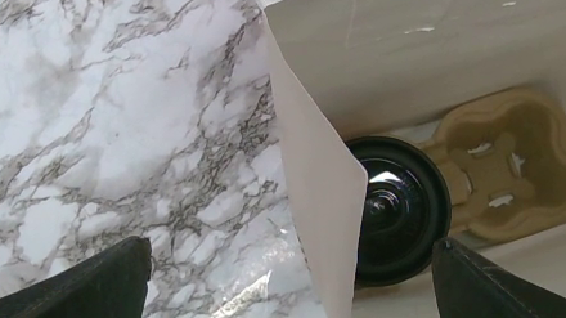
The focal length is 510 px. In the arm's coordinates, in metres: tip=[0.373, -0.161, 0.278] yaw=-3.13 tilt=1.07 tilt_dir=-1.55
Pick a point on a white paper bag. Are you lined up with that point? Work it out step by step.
White paper bag: at (412, 17)
Spot straight below the gripper: (307, 273)
Error right in the image ≈ 0.044 m
Error up in the image ≈ 0.086 m
Image right, in the arm's axes = (cos(yaw), sin(yaw)) = (cos(-3.13), sin(-3.13)) = (-1.000, -0.012)
Image up, in the arm's axes = (-sin(yaw), cos(yaw)) = (0.012, -1.000)
Move = error right × image right + error up × image up = 0.044 × (-1.000, -0.012) + 0.086 × (0.012, -1.000) = (-0.043, -0.087) m
Target = tip + move = (0.373, -0.161) + (-0.043, -0.087) = (0.330, -0.248) m
Distance to move = √((-0.043)² + (-0.087)²) = 0.097 m
Lined up (within 0.02 m)? 0.097 ≥ 0.02, so no
